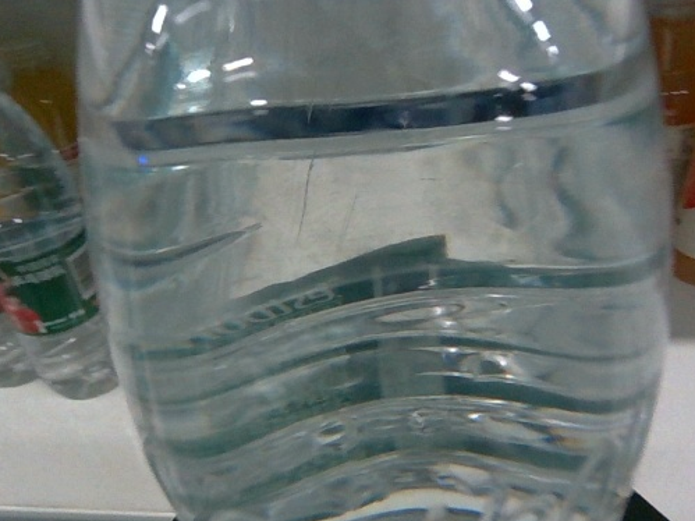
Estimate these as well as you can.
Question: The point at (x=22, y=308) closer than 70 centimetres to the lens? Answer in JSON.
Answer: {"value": true}

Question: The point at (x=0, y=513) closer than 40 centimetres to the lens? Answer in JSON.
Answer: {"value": true}

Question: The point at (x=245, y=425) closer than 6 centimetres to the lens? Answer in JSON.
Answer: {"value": false}

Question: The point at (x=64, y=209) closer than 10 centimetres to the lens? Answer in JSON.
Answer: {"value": false}

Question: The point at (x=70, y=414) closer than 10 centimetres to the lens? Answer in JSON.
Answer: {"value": false}

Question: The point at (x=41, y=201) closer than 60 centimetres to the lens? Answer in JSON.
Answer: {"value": true}

